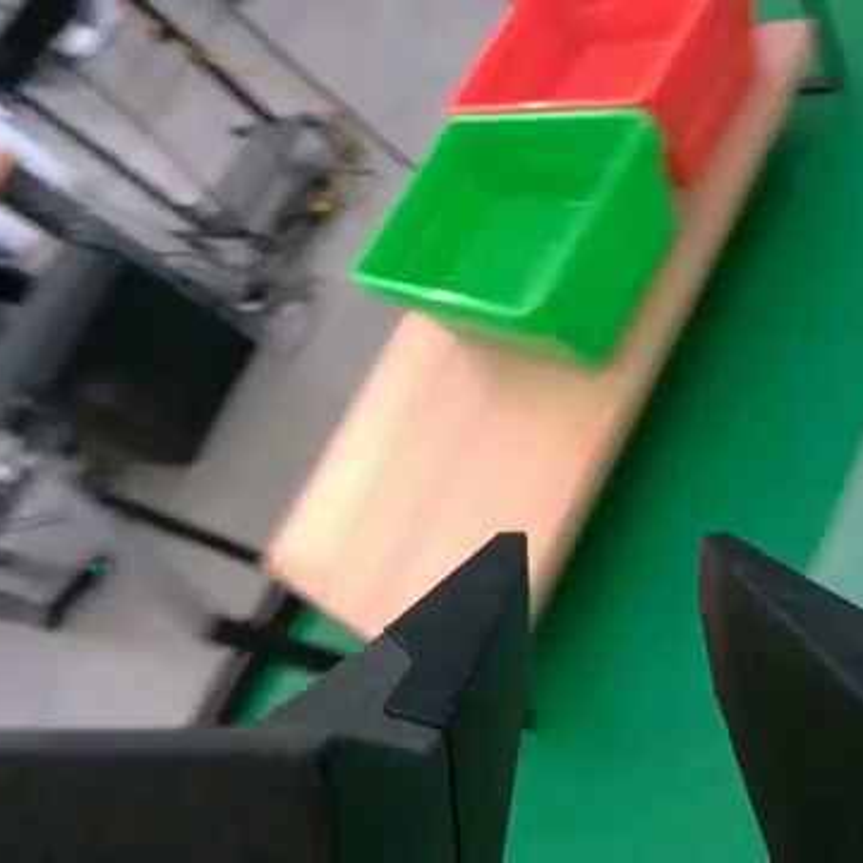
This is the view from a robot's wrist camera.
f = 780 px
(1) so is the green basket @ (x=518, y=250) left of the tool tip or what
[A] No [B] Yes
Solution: B
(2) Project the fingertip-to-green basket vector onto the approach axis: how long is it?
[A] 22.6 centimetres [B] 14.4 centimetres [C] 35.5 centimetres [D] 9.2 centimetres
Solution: C
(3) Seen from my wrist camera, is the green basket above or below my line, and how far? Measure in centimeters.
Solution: up by 0.6 centimetres
